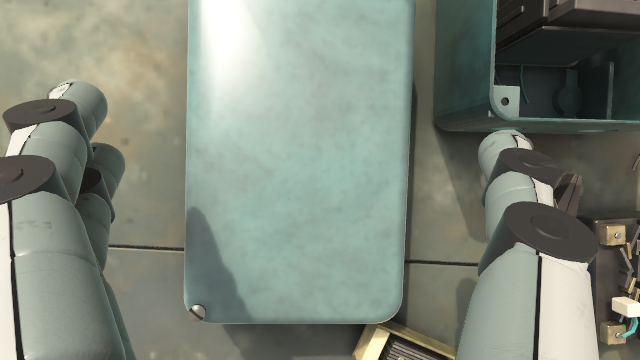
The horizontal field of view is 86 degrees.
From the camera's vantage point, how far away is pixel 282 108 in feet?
0.555

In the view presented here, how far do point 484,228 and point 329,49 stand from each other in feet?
0.500

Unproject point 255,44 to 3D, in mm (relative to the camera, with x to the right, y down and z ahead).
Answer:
(-31, -65, 167)

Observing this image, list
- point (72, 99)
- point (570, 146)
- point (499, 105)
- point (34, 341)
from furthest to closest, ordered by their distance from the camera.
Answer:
point (570, 146) > point (499, 105) > point (72, 99) > point (34, 341)

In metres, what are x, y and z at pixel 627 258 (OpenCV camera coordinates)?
(0.185, 0.047, 0.208)

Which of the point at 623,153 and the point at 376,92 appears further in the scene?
the point at 623,153

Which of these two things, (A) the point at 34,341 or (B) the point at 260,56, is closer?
(A) the point at 34,341

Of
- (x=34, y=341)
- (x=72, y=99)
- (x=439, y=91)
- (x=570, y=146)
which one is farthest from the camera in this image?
(x=570, y=146)

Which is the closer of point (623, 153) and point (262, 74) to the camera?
point (262, 74)

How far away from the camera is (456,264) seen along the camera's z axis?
0.230 meters

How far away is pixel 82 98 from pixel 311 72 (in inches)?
3.84

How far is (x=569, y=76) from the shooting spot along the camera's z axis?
0.222 meters

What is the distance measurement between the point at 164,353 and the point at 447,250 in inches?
7.52

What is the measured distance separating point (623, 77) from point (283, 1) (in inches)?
8.17

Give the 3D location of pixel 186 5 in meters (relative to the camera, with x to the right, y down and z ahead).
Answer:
(-0.080, -0.104, 0.207)

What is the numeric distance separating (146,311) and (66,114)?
0.536 ft

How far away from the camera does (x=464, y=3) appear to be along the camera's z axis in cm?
17.5

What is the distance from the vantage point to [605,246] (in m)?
0.213

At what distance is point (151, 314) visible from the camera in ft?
0.704

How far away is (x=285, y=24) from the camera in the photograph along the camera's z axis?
167 mm

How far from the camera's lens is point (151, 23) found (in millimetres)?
206

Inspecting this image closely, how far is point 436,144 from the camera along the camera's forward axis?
223 millimetres

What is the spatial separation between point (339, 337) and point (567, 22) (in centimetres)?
21.3
